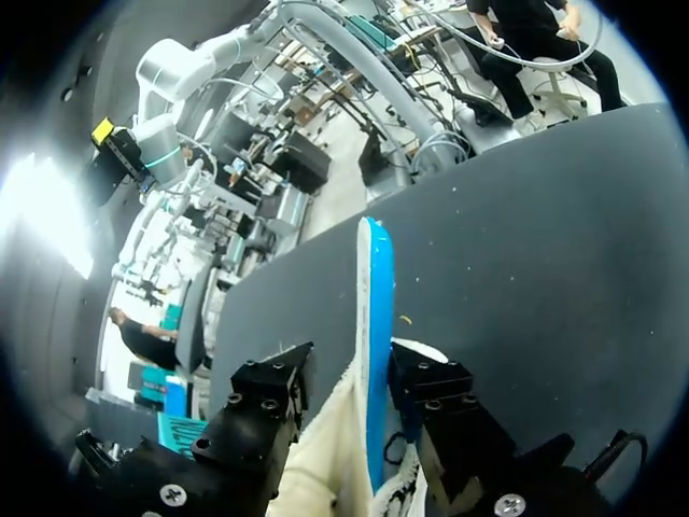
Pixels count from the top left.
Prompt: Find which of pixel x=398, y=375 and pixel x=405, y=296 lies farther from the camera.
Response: Pixel x=405, y=296.

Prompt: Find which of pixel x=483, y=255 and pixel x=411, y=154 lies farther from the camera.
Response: Pixel x=411, y=154.

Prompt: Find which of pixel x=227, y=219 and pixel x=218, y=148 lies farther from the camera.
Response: Pixel x=227, y=219.

